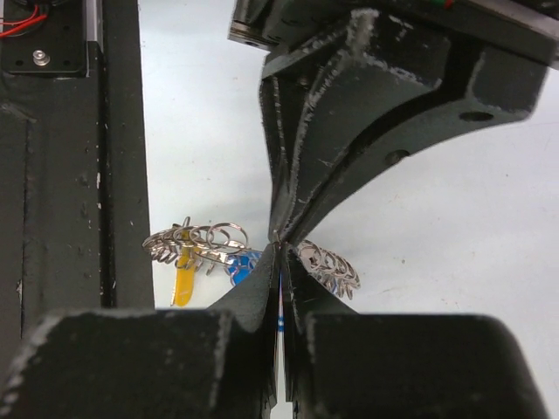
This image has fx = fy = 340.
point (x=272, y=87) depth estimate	0.141 m
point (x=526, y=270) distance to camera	0.384 m
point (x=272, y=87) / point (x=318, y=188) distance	0.047 m
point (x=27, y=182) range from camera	0.301 m
